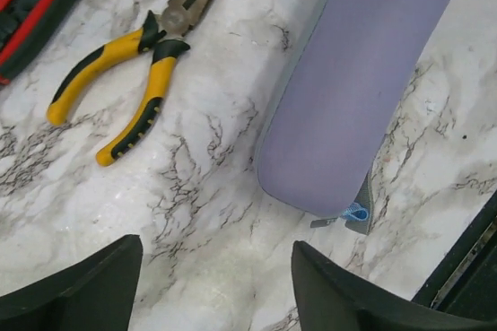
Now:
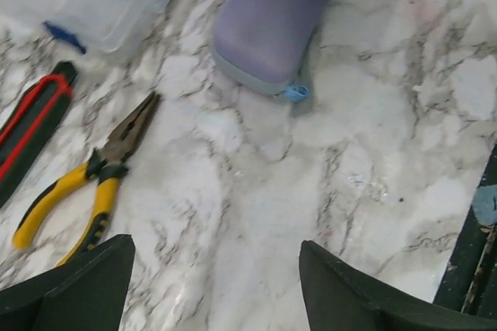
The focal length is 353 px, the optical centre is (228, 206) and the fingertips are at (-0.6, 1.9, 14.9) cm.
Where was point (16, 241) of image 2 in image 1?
[51, 116]
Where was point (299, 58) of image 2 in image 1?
out of view
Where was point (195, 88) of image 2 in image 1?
out of view
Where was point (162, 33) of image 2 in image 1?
out of view
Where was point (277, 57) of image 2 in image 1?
out of view
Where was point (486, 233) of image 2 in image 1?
out of view
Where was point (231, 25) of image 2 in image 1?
out of view
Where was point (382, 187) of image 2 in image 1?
[451, 119]
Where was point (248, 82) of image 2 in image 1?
out of view
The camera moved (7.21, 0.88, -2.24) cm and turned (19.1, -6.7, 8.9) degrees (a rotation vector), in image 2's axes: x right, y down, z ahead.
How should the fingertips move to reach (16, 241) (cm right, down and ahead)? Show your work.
In image 1: (51, 116)
Lens distortion: small
Without the rotation = (51, 116) rotated by (-19.1, 6.7, -8.9) degrees = (100, 260)
Shift in x = 100 - 16 = 84 px
Pixels from centre = 100 - 228 = -128 px
Depth = (focal length * move right - pixels from centre * move ahead) / shift = (353 * 7.21 - (-128) * (-2.24)) / 84 = (2545.13 - 286.72) / 84 = 2258.41 / 84 = 26.9 cm
Right of the camera: about -16.4 cm
Down from the camera: about 2.7 cm
From the fingertips = (right, down, depth) - fingertips = (-16.4, 2.7, 26.9) - (-0.6, 1.9, 14.9) = (-15.8, 0.8, 12.0) cm
Is that point where the fingertips would close? no
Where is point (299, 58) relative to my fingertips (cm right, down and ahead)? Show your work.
In image 1: out of view, so can't triangulate
Depth: about 25.2 cm
Right of the camera = (x - centre x) * depth / focal length = (299 - 228) * 25.2 / 353 = 5.1 cm
Down from the camera = (y - centre y) * depth / focal length = (58 - 206) * 25.2 / 353 = -10.6 cm
From the fingertips = (right, down, depth) - fingertips = (5.1, -10.6, 25.2) - (-0.6, 1.9, 14.9) = (5.7, -12.5, 10.3) cm
Is that point where the fingertips would close? no
